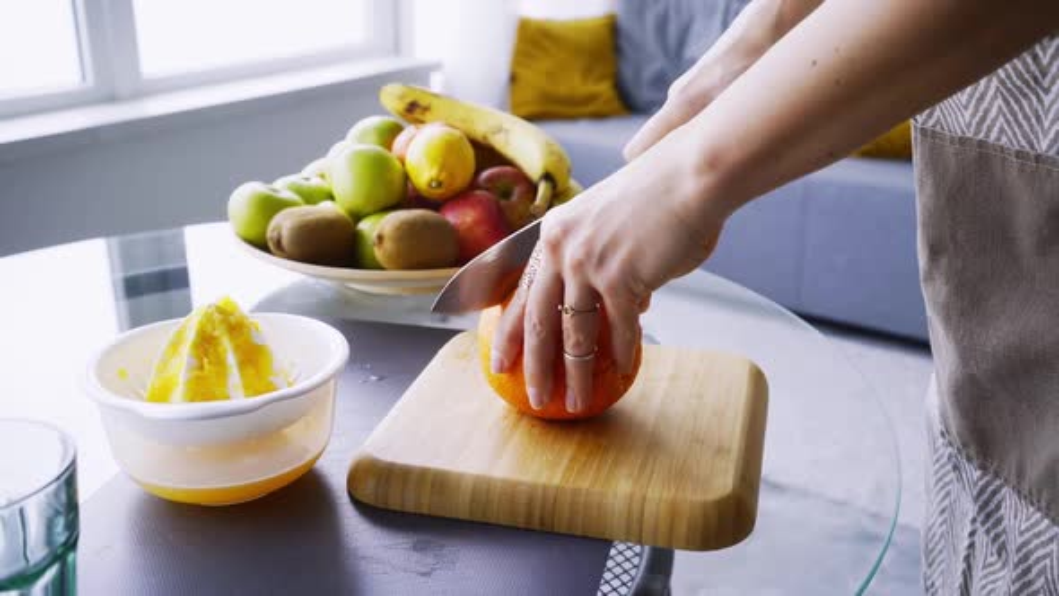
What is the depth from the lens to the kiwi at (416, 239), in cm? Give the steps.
Edge pixels: (374, 240), (458, 240)
Real size across the line of sight ≈ 9.4 cm
Apparent size = 458 − 374 = 84 px
Focal length ≈ 1010 px
Depth = focal length × real size / apparent size = 1010 × 9.4 / 84 = 113.0 cm
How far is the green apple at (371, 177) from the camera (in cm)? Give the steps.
Edge pixels: (328, 181), (406, 181)
Real size across the line of sight ≈ 9.4 cm
Apparent size = 406 − 328 = 78 px
Depth = focal length × real size / apparent size = 1010 × 9.4 / 78 = 121.7 cm
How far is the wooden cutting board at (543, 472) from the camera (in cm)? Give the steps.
Edge pixels: (363, 443), (759, 490)
Real size across the line of sight ≈ 32.1 cm
Apparent size = √((759 − 363)² + (490 − 443)²) = 399 px
Depth = focal length × real size / apparent size = 1010 × 32.1 / 399 = 81.3 cm
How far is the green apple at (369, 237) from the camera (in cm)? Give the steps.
Edge pixels: (373, 214), (368, 269)
Real size across the line of sight ≈ 6.4 cm
Apparent size = √((373 − 368)² + (269 − 214)²) = 55 px
Depth = focal length × real size / apparent size = 1010 × 6.4 / 55 = 117.5 cm
